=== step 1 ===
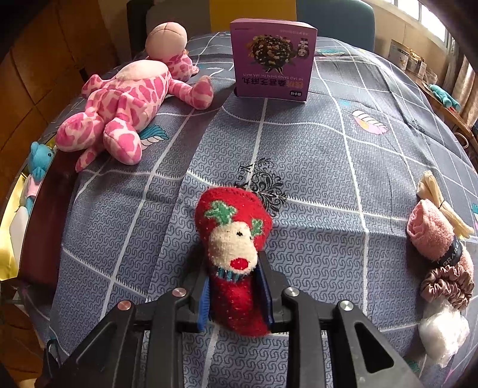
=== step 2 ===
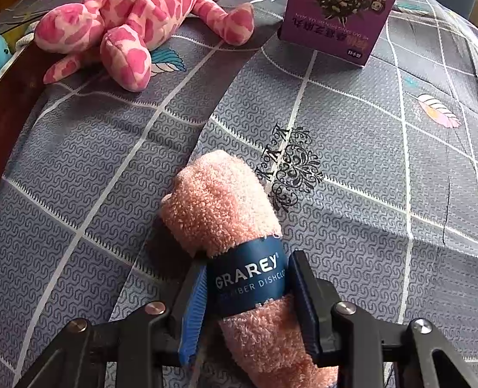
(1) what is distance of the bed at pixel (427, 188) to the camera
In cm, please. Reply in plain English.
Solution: Approximately 17.5 cm.
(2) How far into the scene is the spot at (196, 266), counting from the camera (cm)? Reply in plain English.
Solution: Somewhere near 10.4 cm.
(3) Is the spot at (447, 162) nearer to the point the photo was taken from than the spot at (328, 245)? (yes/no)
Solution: No.
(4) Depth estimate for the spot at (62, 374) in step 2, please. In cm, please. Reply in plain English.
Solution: I'd estimate 4.7 cm.
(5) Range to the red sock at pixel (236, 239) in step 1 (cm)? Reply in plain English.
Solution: Approximately 9.2 cm.
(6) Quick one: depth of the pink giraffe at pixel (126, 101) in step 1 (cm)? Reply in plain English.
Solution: Depth: 15.0 cm.
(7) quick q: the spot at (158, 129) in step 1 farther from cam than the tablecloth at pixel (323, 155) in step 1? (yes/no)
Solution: Yes.
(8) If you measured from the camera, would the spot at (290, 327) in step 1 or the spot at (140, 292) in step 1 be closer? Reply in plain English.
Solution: The spot at (290, 327) in step 1 is closest.
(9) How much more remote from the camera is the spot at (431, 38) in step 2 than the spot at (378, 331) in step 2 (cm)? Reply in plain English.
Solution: Something like 24.7 cm.
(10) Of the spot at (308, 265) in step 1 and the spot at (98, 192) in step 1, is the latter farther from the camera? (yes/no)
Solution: Yes.
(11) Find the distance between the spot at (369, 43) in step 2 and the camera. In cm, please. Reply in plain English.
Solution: Approximately 22.0 cm.
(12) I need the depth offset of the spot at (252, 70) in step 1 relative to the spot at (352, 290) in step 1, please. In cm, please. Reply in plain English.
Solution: It's 8.3 cm farther away.
